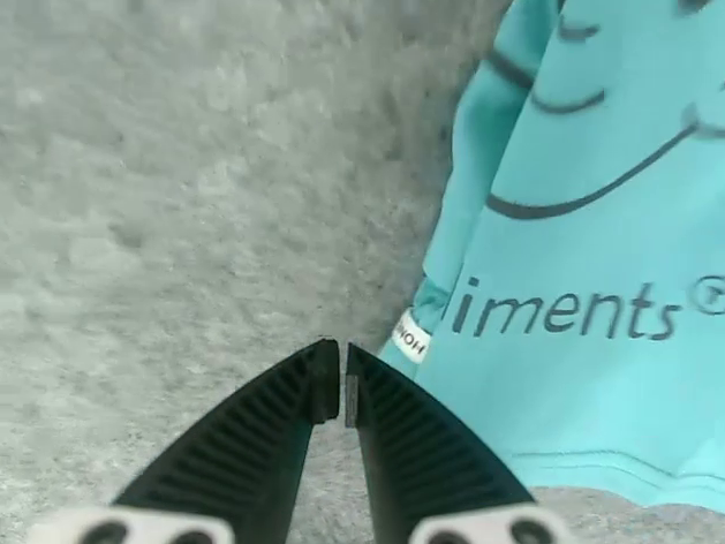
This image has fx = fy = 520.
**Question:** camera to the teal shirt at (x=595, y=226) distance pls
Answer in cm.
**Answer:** 14.3 centimeters

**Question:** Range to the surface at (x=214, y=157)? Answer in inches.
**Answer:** 6.1 inches

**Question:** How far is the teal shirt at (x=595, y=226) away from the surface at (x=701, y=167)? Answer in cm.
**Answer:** 2.9 centimeters

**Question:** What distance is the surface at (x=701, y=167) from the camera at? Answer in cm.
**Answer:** 13.4 centimeters

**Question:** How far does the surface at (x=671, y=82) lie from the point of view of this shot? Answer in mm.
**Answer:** 124 millimeters

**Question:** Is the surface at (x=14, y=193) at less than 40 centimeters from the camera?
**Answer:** Yes

